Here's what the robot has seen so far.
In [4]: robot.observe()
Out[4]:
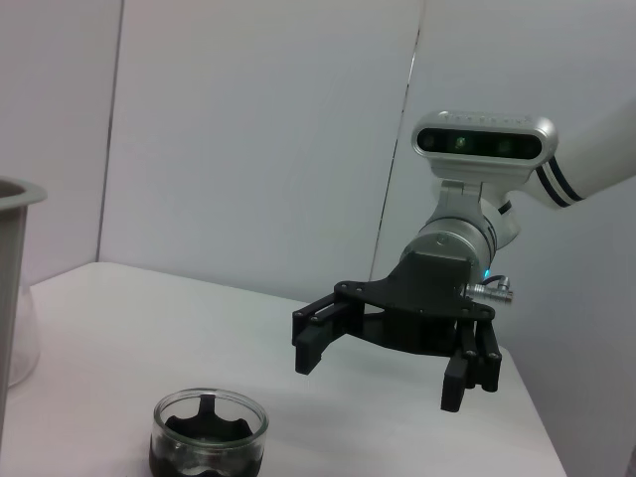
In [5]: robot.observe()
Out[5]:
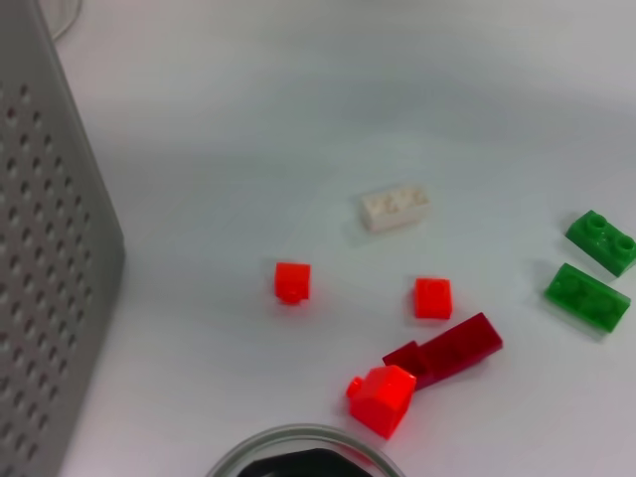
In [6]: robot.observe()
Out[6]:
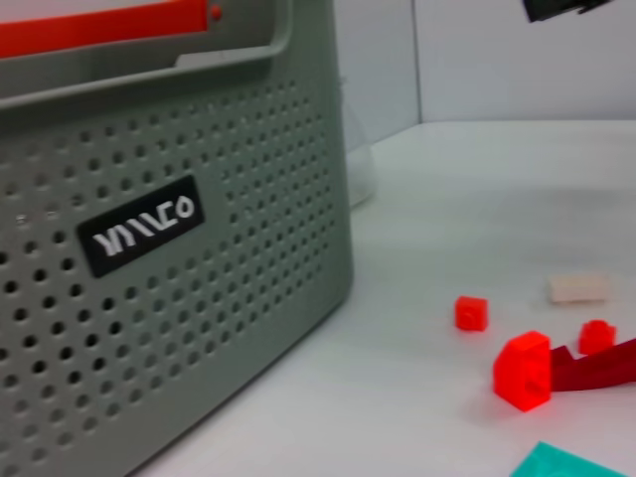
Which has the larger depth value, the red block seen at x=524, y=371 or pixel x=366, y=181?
pixel x=366, y=181
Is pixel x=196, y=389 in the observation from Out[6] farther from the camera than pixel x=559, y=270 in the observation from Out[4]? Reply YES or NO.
NO
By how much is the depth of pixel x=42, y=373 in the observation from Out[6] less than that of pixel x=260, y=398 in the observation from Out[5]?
4.1 cm
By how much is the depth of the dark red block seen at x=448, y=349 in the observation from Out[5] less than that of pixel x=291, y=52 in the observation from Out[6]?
4.6 cm
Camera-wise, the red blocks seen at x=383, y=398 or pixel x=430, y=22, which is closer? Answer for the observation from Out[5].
the red blocks seen at x=383, y=398
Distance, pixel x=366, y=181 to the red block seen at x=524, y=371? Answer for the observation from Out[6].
34.5 cm
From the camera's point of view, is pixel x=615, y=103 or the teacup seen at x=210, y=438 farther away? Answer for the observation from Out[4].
pixel x=615, y=103
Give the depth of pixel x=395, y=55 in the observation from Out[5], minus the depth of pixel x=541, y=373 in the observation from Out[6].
12.4 cm
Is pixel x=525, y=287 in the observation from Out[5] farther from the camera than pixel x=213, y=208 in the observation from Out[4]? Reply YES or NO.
NO
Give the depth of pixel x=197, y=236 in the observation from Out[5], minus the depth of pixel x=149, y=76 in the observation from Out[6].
7.9 cm
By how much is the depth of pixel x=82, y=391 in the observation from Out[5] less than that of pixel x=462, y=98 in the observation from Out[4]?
56.4 cm
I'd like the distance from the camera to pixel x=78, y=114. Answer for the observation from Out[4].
75.1 cm
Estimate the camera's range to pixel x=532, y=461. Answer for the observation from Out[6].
22.2 cm
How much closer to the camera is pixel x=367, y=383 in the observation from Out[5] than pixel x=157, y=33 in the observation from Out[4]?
57.2 cm
